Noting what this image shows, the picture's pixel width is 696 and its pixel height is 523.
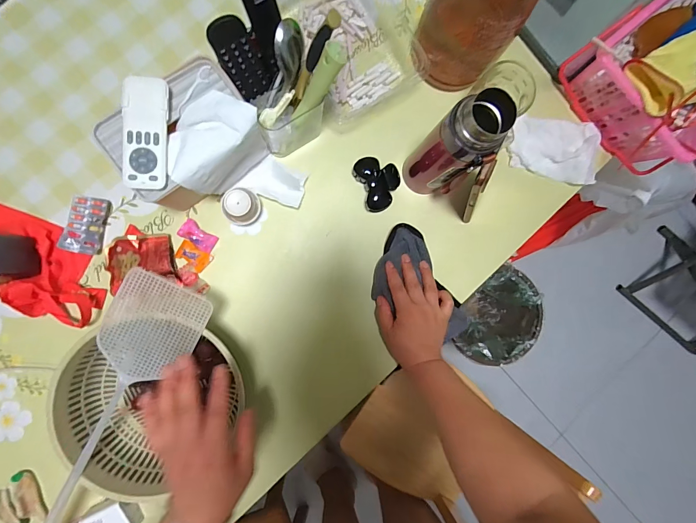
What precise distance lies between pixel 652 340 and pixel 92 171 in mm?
1620

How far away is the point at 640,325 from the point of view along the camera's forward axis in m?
1.207

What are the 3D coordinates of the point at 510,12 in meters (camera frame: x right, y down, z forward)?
(0.193, -0.295, 0.403)

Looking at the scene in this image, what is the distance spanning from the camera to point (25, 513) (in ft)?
1.469

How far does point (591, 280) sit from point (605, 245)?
145 millimetres

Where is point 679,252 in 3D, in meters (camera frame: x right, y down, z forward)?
(1.071, -0.029, 1.100)

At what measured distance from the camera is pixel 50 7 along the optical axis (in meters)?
0.486

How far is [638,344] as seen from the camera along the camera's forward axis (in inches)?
47.75

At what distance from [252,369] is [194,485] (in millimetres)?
190

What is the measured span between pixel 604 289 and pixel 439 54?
1.266 metres

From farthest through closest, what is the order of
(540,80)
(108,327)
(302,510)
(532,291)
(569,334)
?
(569,334) → (302,510) → (532,291) → (540,80) → (108,327)

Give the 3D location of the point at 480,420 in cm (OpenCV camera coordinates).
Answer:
(14.5, 17.4, 37.2)

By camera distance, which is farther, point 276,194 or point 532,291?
point 532,291

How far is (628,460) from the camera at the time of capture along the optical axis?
137.0 centimetres

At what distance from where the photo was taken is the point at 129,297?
410mm

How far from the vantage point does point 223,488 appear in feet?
1.068

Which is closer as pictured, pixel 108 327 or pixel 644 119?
pixel 108 327

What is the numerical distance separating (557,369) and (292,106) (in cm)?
159.8

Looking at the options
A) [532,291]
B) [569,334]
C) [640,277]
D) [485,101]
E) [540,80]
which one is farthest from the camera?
[569,334]

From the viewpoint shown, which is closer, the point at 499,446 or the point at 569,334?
the point at 499,446

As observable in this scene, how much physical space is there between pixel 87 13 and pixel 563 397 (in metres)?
1.891

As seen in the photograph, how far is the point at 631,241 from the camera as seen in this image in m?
1.220

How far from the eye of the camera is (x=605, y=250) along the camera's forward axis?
129.7 centimetres
